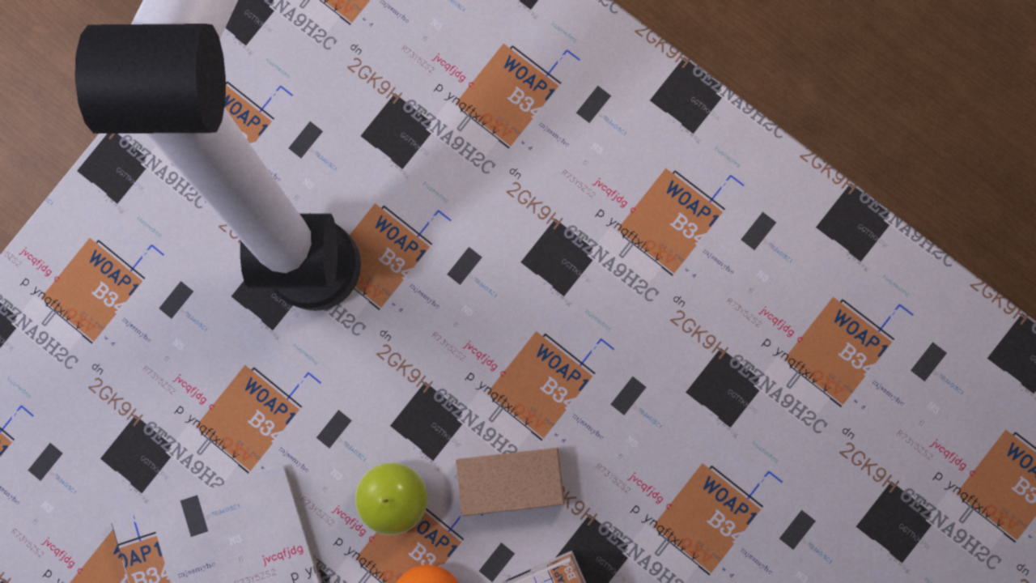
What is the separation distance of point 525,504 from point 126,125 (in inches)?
21.12

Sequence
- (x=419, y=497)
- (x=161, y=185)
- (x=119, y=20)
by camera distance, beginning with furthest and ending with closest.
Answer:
1. (x=119, y=20)
2. (x=161, y=185)
3. (x=419, y=497)

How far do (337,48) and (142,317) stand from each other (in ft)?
0.97

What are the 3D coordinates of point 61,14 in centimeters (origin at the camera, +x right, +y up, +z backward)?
(-62.9, 38.1, -192.3)

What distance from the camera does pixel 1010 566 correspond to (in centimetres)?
116.9

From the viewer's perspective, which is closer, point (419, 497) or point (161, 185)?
point (419, 497)

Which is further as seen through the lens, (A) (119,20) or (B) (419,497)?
(A) (119,20)

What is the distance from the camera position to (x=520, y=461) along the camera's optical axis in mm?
1176

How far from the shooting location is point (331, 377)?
1217 mm

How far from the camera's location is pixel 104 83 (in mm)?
749

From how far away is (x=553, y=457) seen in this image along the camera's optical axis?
117.5cm

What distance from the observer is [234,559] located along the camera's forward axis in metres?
1.19

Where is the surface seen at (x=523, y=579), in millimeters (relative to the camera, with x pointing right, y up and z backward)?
(4, -232, -1127)

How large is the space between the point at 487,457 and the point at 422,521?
0.08 m

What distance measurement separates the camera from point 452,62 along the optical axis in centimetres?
123.7

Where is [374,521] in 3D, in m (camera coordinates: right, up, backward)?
(-0.119, -0.190, -1.155)

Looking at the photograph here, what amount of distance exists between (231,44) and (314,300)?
25.1cm

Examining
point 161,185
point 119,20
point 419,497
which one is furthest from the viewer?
point 119,20

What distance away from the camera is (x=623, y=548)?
118.9 centimetres

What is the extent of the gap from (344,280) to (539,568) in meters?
0.29

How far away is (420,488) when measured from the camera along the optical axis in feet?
3.82

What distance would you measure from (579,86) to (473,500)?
37.2 centimetres
